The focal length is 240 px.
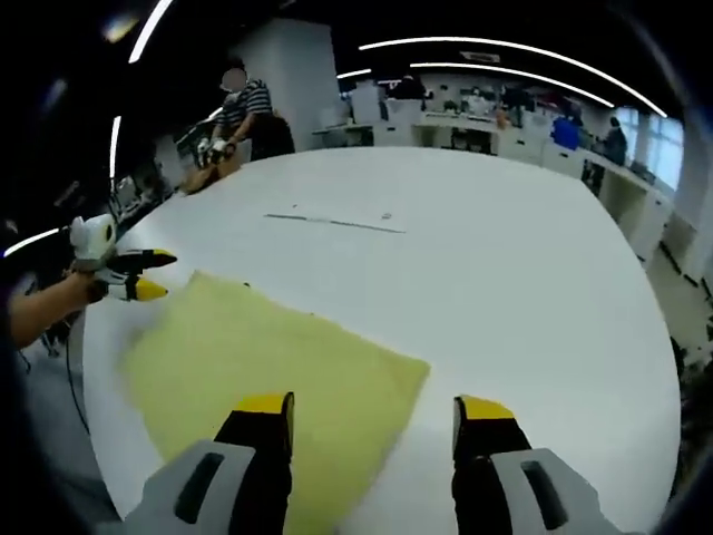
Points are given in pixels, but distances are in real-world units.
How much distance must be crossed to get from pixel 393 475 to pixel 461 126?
2328mm

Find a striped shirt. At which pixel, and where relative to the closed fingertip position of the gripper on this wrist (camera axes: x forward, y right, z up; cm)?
[243, 107], offset (88.9, -80.9, 119.9)

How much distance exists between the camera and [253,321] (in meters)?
0.224

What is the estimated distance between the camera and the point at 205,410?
15.4 centimetres

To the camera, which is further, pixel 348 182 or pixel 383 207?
pixel 348 182

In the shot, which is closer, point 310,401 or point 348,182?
point 310,401

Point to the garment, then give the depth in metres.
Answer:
(256, 357), 0.191 metres

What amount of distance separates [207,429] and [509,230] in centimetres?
42.9

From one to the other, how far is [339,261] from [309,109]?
9.716 feet

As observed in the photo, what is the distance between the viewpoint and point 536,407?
0.124 m

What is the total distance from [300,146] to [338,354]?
109.43 inches

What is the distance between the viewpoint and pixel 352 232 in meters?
0.338

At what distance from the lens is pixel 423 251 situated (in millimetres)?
282

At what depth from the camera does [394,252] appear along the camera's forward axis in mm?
289

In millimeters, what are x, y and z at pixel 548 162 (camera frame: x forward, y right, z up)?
(1329, 1486, 1038)

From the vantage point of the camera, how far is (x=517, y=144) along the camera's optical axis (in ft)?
4.612

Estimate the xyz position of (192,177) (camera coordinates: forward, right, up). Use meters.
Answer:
(0.934, -0.979, 0.609)

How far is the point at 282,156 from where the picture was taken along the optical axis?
1.004 metres

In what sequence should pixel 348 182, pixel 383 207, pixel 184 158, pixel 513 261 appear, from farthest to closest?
1. pixel 184 158
2. pixel 348 182
3. pixel 383 207
4. pixel 513 261
